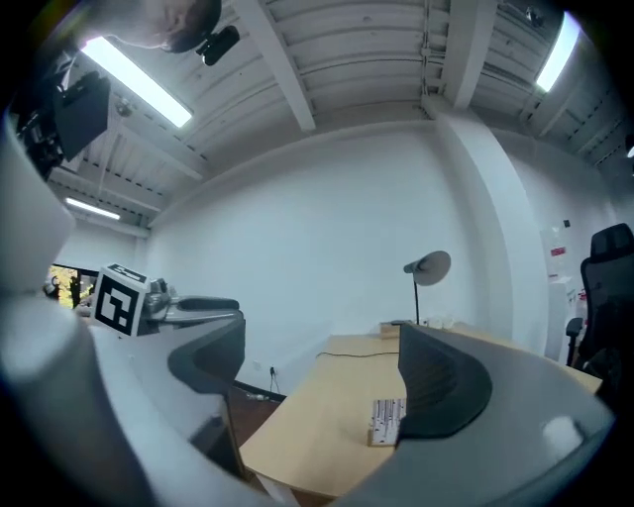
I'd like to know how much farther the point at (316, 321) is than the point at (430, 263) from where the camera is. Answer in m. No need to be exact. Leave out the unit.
0.7
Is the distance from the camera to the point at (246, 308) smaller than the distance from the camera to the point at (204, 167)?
yes
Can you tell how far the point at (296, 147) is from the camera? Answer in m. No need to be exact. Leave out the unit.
1.4
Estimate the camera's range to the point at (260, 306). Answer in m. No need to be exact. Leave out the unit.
1.3
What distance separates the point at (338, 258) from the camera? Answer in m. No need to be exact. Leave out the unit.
1.1
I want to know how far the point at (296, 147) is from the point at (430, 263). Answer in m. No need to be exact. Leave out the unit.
1.6
